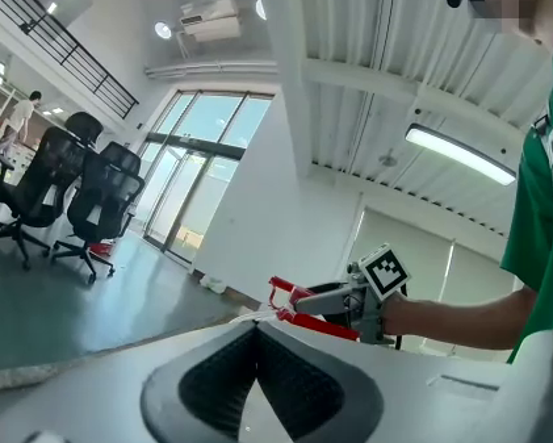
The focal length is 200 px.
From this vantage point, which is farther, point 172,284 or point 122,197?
point 172,284

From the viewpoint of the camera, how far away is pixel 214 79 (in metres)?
4.599

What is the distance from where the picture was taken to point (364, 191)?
10.402 ft

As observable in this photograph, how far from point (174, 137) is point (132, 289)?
14.560 ft

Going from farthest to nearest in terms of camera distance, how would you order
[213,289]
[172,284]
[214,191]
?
1. [214,191]
2. [213,289]
3. [172,284]

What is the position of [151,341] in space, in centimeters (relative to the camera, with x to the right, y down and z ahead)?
(-79.9, 78.3, 102.4)

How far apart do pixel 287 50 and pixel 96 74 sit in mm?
6063

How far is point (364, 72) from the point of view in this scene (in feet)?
4.653

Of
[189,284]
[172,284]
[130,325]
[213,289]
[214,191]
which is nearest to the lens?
[130,325]

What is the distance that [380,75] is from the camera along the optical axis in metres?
1.383

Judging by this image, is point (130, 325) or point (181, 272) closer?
point (130, 325)

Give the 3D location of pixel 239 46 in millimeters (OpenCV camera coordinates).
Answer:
(-875, -4714, 4322)

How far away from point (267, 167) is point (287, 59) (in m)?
2.205

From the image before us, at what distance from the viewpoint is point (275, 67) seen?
3.846 meters

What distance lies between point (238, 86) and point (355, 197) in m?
4.008

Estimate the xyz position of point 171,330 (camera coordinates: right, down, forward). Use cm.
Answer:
(-79.1, 83.8, 127.4)

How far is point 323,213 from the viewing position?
10.497 feet

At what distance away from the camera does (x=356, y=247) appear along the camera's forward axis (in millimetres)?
3119

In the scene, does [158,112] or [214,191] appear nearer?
[214,191]

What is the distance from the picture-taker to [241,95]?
4637 millimetres

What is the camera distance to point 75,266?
1.243m

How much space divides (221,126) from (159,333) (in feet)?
14.902

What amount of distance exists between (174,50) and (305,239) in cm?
681.9
